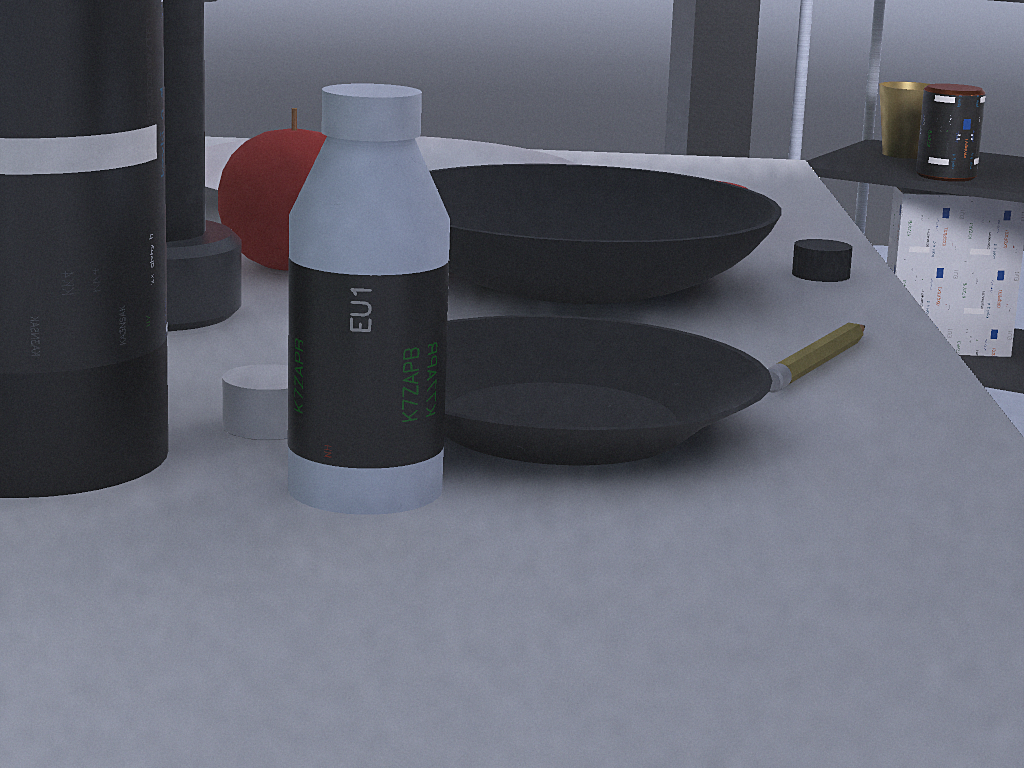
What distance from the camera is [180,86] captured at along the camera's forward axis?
2.571 ft

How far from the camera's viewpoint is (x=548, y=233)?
3.162 ft

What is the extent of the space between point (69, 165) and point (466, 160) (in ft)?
1.94

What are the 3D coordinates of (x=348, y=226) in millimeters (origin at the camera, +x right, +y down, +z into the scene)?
(-48, -47, 573)

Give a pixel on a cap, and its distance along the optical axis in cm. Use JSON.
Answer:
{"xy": [822, 260], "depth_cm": 92.6}

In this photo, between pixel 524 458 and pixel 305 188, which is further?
pixel 524 458

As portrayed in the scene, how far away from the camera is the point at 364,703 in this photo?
0.47 m

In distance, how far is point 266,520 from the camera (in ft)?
1.93

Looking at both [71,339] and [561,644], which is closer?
[561,644]

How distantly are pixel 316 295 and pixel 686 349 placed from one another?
0.19 m

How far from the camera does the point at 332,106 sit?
22.70 inches

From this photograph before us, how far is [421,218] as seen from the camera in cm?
58.0

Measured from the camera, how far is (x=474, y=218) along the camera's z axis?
955mm

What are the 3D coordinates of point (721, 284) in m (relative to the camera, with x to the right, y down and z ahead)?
(0.099, -0.047, 0.915)

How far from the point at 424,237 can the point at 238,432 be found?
0.408 feet

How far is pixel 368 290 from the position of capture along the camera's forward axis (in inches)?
22.74

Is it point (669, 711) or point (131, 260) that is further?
point (131, 260)

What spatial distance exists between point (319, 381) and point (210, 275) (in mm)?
222

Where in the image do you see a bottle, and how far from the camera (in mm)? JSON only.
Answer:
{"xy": [367, 311], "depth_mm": 579}
